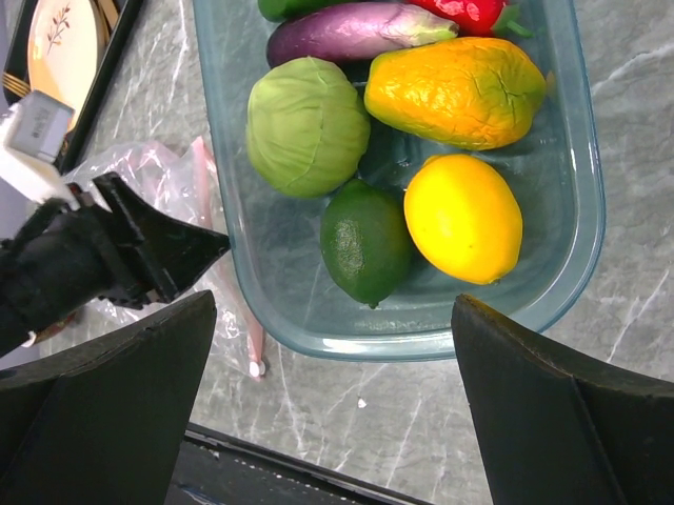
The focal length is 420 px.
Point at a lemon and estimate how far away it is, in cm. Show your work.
Location: (463, 218)
Edge pixels: (418, 171), (514, 267)
Span in pixels = √((514 - 418)² + (267 - 171)²) = 136 px
Physical span ≈ 8.3 cm
Depth = focal length × physical span / span in pixels = 420 × 8.3 / 136 = 25.6 cm
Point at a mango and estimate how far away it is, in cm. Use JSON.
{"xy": [455, 92], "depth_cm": 23.4}
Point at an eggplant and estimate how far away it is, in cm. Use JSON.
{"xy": [353, 31], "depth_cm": 28.1}
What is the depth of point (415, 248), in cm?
32.2
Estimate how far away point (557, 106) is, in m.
0.199
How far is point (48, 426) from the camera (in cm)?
6.8
